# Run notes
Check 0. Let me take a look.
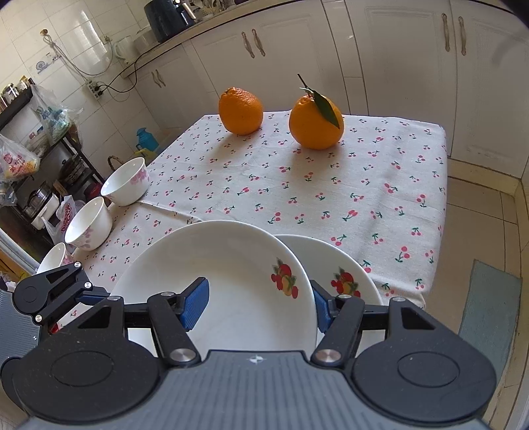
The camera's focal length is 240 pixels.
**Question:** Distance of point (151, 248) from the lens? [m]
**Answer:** 0.185

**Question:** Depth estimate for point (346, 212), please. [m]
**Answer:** 0.258

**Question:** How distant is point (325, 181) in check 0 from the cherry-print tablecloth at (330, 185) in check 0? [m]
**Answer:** 0.010

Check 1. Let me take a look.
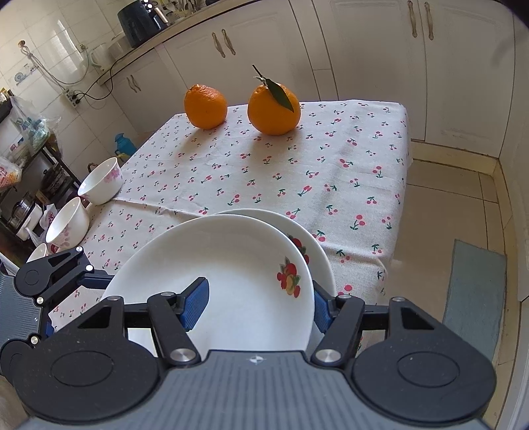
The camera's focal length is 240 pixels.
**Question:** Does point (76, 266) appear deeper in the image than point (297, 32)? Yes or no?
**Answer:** no

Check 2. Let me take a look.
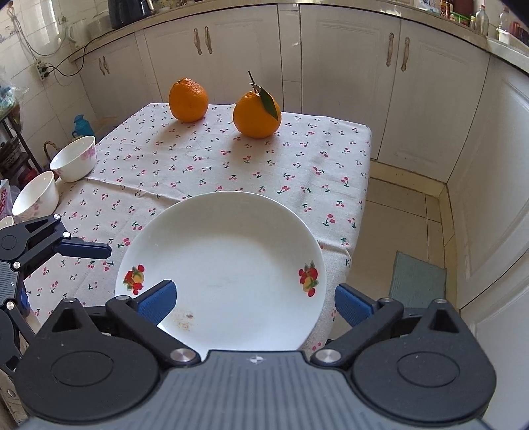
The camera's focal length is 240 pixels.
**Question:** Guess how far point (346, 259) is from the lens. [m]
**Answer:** 0.246

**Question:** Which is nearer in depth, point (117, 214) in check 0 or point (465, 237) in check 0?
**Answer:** point (117, 214) in check 0

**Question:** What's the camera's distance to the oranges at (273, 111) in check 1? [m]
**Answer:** 0.315

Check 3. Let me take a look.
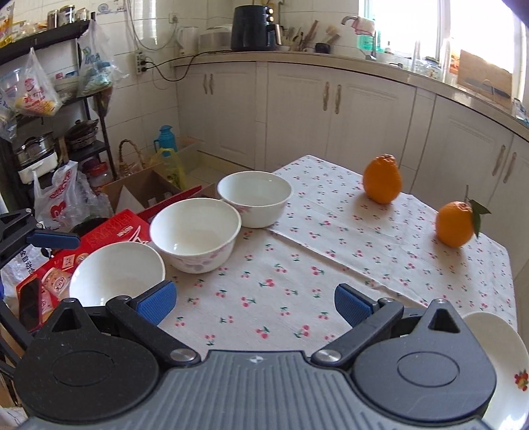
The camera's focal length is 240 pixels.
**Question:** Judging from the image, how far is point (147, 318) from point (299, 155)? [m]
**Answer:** 1.276

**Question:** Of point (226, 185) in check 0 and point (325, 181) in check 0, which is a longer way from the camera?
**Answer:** point (226, 185) in check 0

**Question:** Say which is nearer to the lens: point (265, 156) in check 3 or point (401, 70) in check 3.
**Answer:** point (401, 70) in check 3

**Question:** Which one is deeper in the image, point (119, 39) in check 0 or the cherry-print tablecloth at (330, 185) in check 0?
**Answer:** point (119, 39) in check 0

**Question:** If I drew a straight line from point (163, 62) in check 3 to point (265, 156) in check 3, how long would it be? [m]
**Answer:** 1.048

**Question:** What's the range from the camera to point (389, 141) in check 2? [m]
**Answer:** 0.925

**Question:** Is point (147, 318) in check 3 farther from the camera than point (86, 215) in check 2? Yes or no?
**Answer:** no

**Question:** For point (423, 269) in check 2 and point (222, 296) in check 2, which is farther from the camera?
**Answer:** point (423, 269) in check 2

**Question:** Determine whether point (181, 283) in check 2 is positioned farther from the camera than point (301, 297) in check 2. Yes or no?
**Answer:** yes

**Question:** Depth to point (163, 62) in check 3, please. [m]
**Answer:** 1.388

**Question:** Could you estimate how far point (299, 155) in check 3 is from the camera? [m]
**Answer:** 1.268

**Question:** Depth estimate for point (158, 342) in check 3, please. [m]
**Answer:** 0.061

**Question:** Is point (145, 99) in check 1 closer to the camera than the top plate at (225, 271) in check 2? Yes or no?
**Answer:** no

